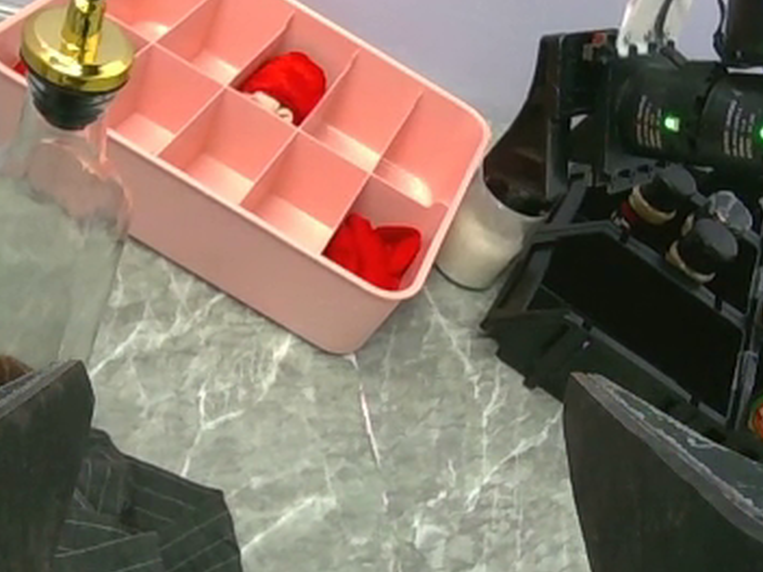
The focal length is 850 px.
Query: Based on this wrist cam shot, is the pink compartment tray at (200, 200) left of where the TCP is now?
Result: yes
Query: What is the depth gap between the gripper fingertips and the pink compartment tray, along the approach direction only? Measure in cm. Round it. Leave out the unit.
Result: 28
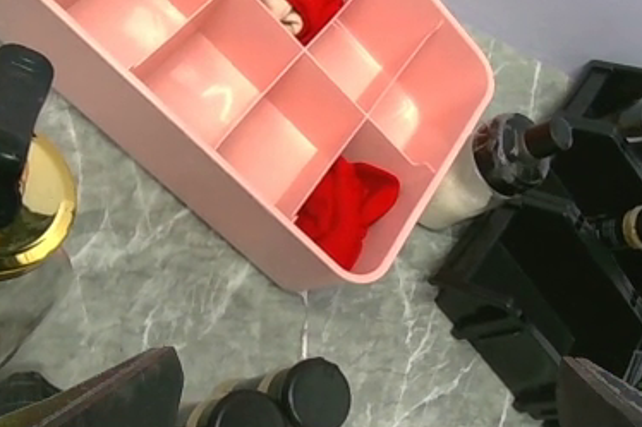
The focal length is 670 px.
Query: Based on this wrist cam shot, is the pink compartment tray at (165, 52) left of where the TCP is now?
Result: yes
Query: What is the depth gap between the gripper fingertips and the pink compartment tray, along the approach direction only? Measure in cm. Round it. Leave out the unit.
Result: 29
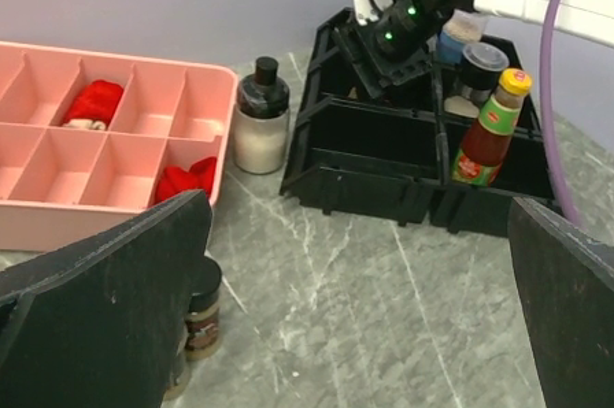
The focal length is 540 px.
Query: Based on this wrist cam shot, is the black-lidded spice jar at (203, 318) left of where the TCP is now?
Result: yes
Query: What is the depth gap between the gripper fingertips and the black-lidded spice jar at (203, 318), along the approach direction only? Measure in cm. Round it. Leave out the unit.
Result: 8
